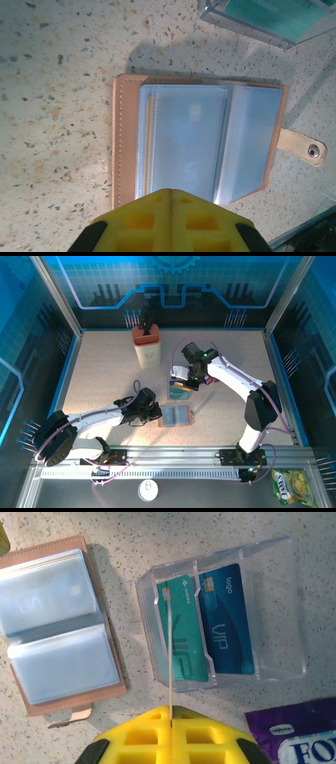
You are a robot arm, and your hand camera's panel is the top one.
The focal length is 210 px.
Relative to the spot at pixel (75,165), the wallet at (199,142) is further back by 1.1 inches.
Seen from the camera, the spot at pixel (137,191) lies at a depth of 4.9 inches.
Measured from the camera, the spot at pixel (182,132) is 4.9 inches away.
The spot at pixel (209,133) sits 5.4 inches from the camera.
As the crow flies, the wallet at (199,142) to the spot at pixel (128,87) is 2.3 inches.
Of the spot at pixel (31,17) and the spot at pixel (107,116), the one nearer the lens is the spot at pixel (31,17).
